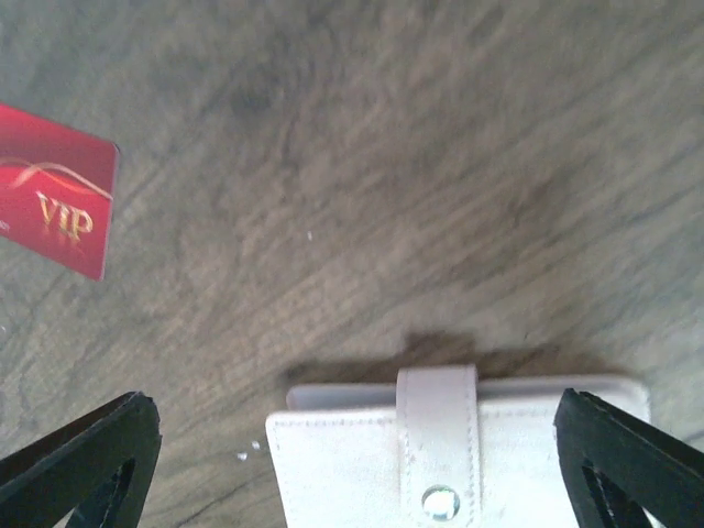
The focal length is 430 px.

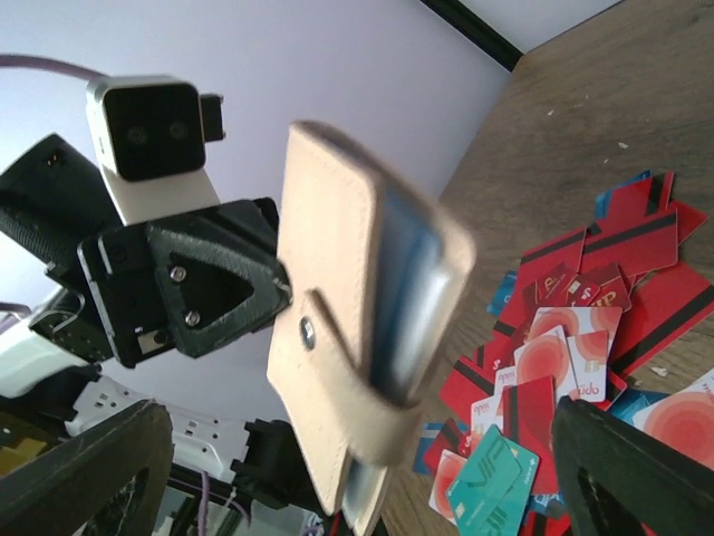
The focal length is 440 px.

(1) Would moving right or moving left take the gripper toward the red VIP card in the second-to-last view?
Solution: left
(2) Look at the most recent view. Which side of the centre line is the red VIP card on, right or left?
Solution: right
